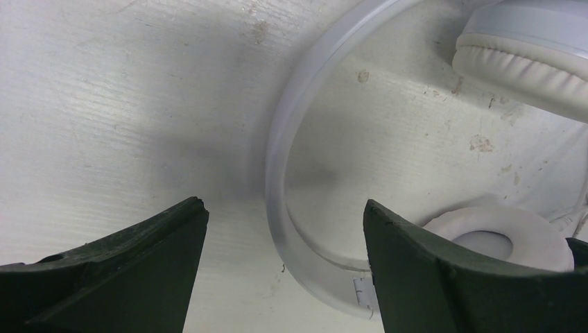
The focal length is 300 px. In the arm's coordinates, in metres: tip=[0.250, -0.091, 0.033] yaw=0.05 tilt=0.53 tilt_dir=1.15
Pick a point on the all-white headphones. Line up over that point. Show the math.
All-white headphones: at (521, 55)
Going straight down, the gripper lands at: (277, 193)
Offset right in the picture ≈ 0.085 m
Offset up in the picture ≈ 0.071 m
Picture right, in the arm's axes = (cos(yaw), sin(yaw)) = (cos(0.05), sin(0.05)) = (0.999, 0.050)
Picture up, in the arm's axes = (-sin(yaw), cos(yaw)) = (-0.050, 0.999)
Move = offset right × picture right + offset up × picture up = 0.085 × (0.999, 0.050) + 0.071 × (-0.050, 0.999) = (0.081, 0.075) m
Goal = tip + move = (0.250, -0.091) + (0.081, 0.075) = (0.331, -0.016) m
Distance to move = √(0.081² + 0.075²) = 0.110 m
Lined up to begin with (within 0.02 m)? 0.110 ≥ 0.02, so no
